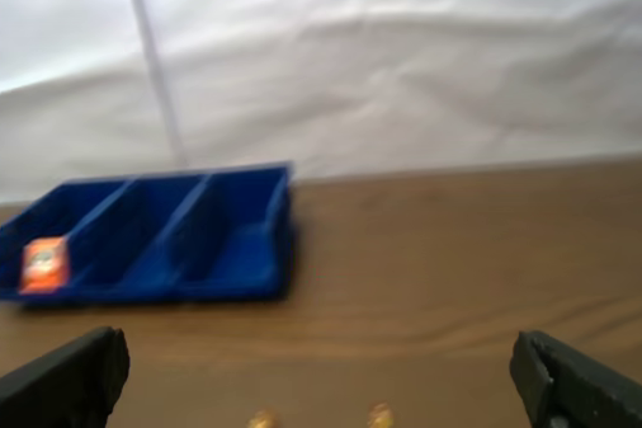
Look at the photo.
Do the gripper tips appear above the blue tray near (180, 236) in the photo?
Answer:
Nope
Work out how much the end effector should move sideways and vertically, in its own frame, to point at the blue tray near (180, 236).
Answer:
Left: 14.0 centimeters and down: 14.0 centimeters
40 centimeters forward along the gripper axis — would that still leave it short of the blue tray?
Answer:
Nope
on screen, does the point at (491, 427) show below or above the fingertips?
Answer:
Below
